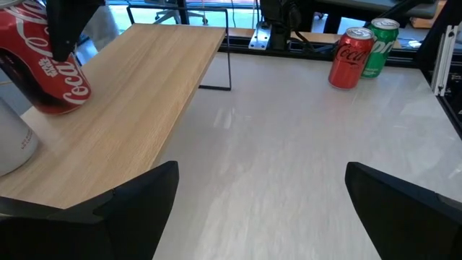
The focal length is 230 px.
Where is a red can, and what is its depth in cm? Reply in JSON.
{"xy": [356, 40], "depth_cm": 44.8}
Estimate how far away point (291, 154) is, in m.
0.41
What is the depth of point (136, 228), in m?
0.07
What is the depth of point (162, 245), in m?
0.31
